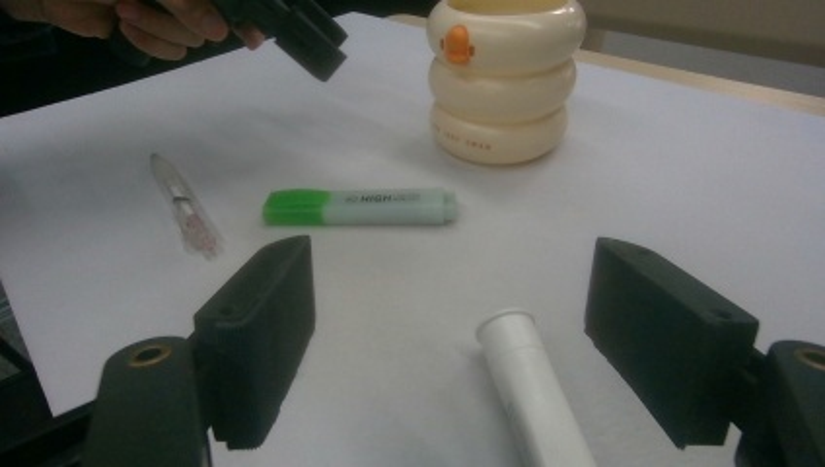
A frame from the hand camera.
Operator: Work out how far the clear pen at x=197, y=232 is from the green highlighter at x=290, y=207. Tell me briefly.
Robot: That's roughly 0.06 meters.
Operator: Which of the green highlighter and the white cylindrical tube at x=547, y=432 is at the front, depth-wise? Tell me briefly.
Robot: The white cylindrical tube, by the look of it.
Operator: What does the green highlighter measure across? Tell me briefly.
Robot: 0.02 meters or so.
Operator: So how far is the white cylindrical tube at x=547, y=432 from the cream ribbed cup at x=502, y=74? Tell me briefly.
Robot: The distance is about 0.20 meters.
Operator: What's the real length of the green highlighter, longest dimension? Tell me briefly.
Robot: Looks like 0.12 meters.
